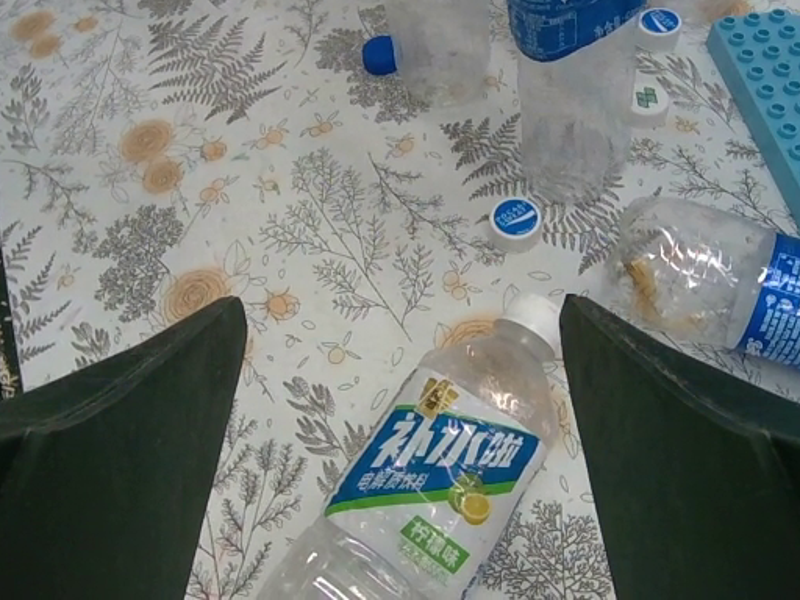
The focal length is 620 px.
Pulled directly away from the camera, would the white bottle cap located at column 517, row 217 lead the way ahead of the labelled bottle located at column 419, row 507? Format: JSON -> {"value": "yes"}
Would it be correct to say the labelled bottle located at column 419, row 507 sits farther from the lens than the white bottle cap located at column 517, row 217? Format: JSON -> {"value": "no"}
